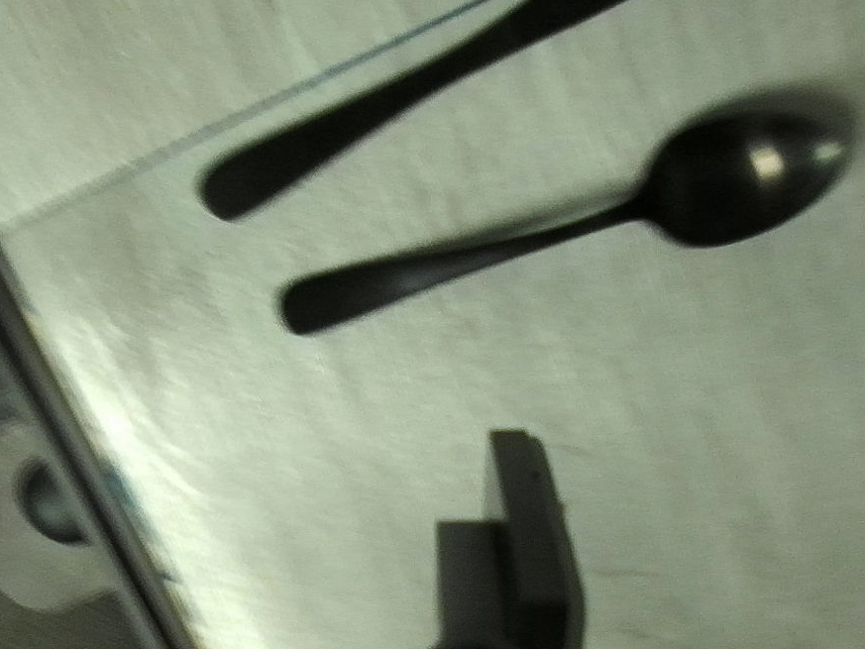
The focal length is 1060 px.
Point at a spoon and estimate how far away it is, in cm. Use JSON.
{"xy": [744, 166], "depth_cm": 34.8}
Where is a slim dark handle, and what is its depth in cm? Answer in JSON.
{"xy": [335, 297], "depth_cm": 38.3}
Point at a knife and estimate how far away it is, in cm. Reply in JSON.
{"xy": [275, 156], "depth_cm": 36.7}
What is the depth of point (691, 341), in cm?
38.5
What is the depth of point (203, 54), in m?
0.36
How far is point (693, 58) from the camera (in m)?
0.35
